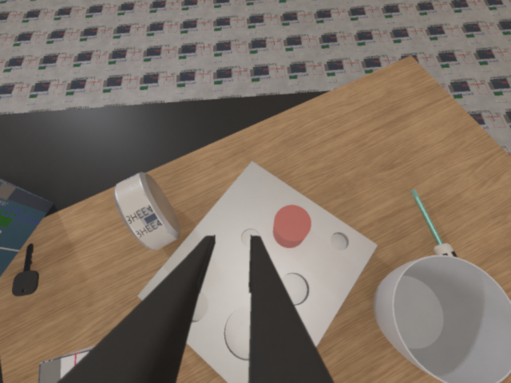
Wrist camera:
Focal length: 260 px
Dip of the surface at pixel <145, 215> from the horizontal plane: 28°
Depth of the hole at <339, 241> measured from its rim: 0.4 in
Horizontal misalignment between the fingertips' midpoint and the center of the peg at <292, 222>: 2.2 in
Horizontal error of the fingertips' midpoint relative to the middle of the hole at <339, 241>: 4.0 in
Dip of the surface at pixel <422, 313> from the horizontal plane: 0°
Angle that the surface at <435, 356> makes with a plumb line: 14°
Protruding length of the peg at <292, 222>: 1.7 in
